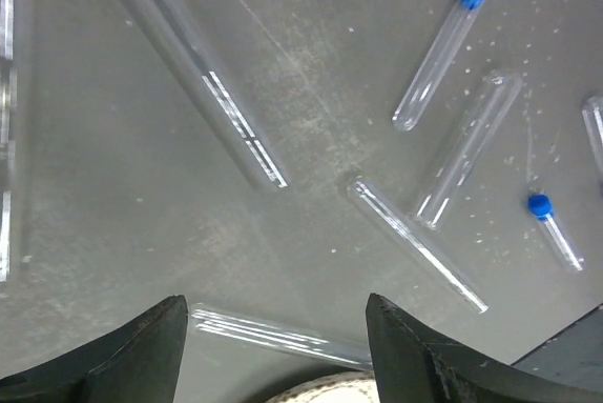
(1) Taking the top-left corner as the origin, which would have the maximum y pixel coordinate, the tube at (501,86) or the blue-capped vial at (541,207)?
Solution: The blue-capped vial.
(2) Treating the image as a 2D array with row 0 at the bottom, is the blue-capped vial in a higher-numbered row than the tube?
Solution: No.
